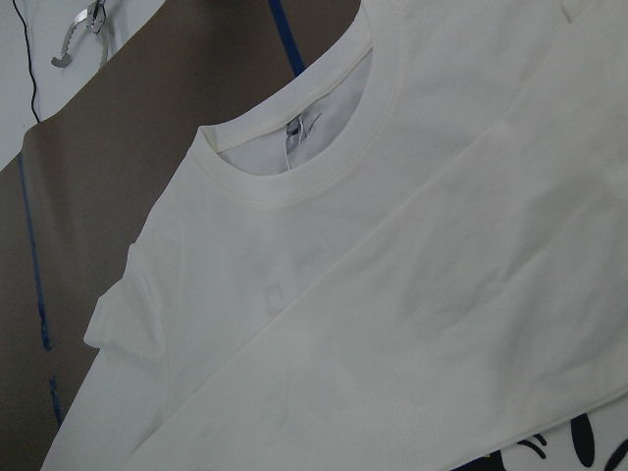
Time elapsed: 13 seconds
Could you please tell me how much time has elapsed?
13 seconds

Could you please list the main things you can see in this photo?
White T-shirt, brown surface, blue tape, black cable, metal gripper-like tool, black-and-white patterned item

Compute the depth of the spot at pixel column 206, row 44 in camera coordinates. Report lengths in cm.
It's roughly 40.6 centimeters from the lens.

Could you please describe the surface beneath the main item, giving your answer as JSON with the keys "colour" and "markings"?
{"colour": "brown", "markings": "blue strips"}

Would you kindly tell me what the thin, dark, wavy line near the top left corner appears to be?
It appears to be a thin black cable or cord.

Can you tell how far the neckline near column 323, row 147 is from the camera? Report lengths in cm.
The depth is 33.0 centimeters.

